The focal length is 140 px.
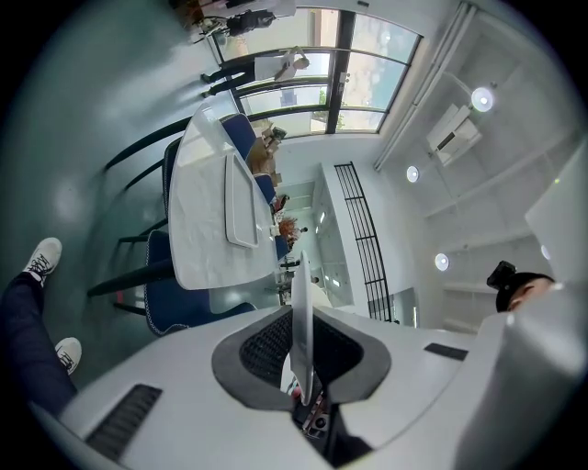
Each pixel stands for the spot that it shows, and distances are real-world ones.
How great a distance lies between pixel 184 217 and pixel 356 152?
5.568 m

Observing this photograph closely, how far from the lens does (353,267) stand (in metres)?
4.099

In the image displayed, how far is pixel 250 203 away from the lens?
0.711 meters

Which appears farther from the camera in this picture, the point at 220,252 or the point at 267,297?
the point at 267,297

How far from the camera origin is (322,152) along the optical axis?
14.005 feet

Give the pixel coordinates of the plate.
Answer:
(300, 285)

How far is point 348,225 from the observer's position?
4387 millimetres

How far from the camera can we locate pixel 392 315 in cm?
379.7

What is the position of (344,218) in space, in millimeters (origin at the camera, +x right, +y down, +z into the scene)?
(1580, -576, 4440)

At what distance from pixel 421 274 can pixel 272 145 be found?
6.125 metres

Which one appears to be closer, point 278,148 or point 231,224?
point 231,224

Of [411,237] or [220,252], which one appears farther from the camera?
[411,237]

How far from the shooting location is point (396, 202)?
4.333 m

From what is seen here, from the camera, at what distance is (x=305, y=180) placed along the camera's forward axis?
560.0 centimetres

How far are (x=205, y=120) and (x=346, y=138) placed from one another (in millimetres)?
4770

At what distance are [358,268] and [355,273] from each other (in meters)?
0.188

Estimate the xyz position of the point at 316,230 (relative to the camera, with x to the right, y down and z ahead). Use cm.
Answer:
(92.0, -24.6, 626.7)

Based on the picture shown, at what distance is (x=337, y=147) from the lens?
407.3cm
